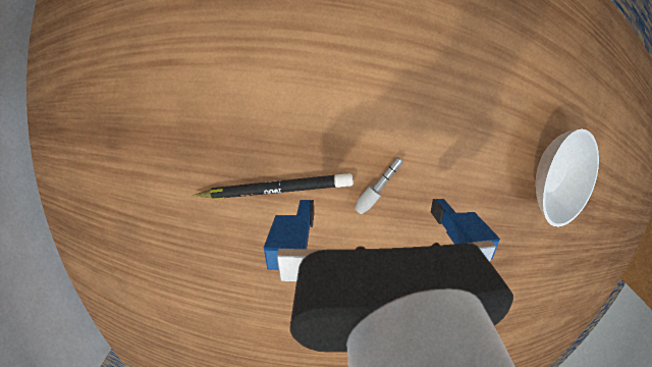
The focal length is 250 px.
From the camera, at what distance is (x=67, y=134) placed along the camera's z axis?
0.556ft

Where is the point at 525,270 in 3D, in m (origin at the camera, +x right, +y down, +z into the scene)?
(0.245, 0.107, 0.230)

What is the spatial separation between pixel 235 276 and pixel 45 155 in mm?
302

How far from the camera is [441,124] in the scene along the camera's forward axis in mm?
173

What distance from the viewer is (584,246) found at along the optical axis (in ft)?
0.737

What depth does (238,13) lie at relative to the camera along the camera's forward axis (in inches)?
5.67

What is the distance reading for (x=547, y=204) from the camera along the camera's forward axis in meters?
0.184

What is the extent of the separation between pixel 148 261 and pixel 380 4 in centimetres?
32.5

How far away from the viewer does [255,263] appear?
0.218 meters

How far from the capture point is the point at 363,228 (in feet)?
0.669

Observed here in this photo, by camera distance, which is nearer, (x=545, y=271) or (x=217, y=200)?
(x=217, y=200)

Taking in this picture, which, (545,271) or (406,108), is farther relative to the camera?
(545,271)

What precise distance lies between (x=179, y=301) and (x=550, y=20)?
1.614ft

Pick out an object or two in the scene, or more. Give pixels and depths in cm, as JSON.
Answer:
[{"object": "bowl", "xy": [566, 175], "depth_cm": 18.1}, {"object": "pen", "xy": [278, 187], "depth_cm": 18.1}, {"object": "plug", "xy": [374, 190], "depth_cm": 18.3}]

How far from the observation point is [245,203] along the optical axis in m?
0.196

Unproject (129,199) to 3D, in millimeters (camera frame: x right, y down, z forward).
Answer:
(-192, 15, 196)

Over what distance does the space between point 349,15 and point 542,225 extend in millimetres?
284

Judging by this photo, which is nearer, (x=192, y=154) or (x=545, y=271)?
(x=192, y=154)
